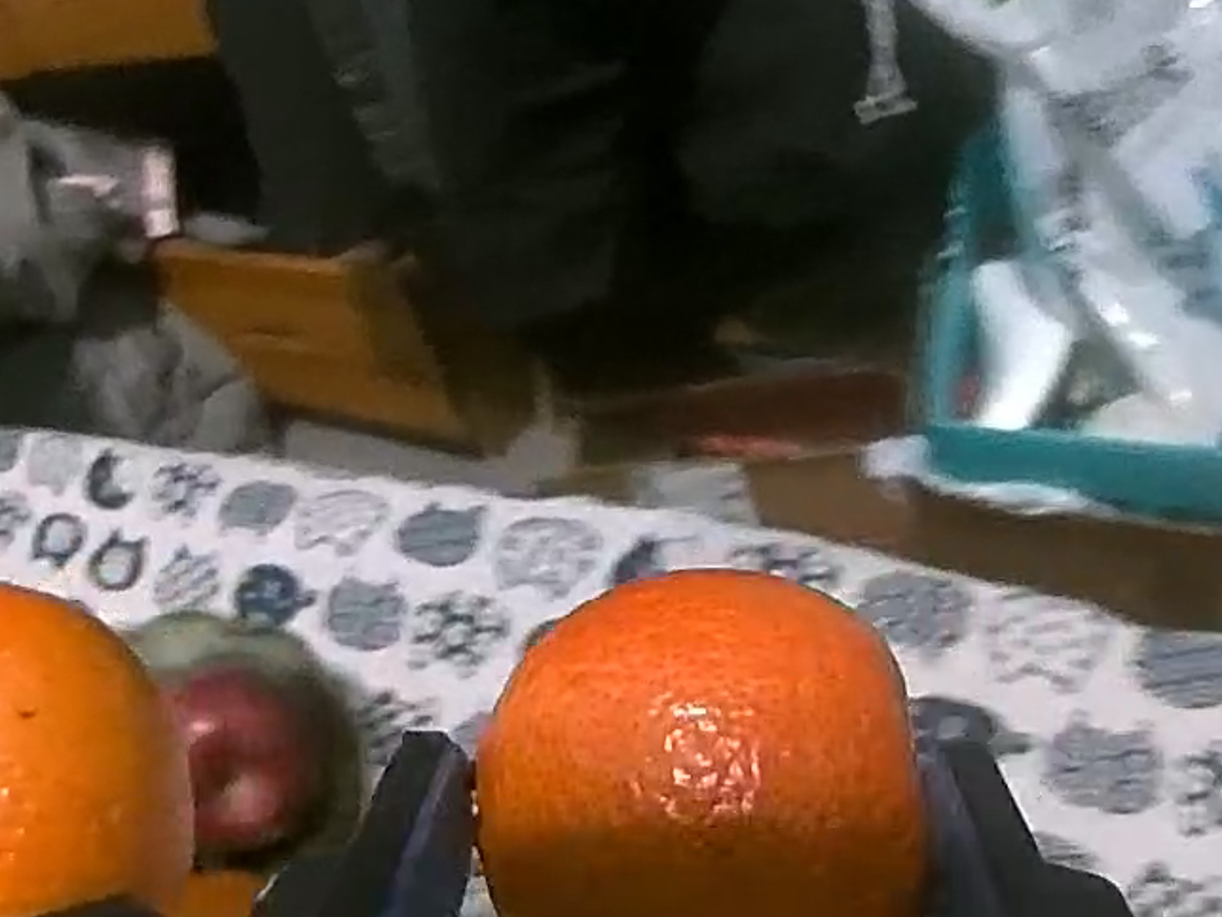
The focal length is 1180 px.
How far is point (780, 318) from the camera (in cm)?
93.8
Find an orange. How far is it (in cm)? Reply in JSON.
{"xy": [699, 821], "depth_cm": 9.7}
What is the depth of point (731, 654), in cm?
10.4
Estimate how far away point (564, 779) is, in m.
0.10
